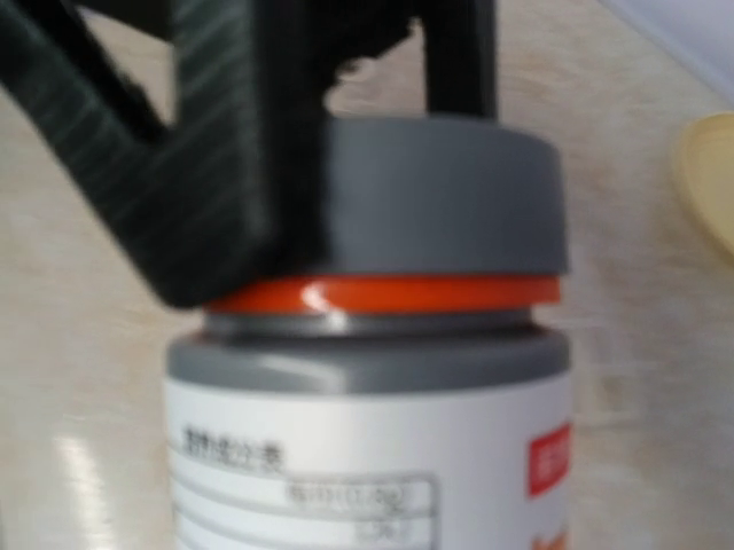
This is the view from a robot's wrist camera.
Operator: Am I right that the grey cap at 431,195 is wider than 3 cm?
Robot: No
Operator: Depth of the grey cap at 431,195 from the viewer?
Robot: About 5.2 cm
